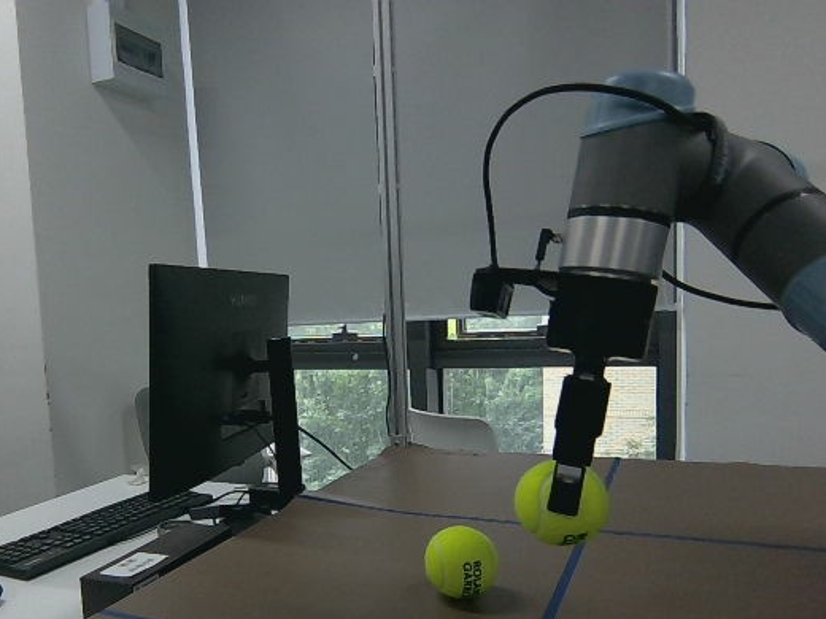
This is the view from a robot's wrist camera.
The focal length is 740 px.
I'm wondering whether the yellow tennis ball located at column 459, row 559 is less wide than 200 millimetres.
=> yes
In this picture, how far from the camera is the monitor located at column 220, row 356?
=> roughly 1124 millimetres
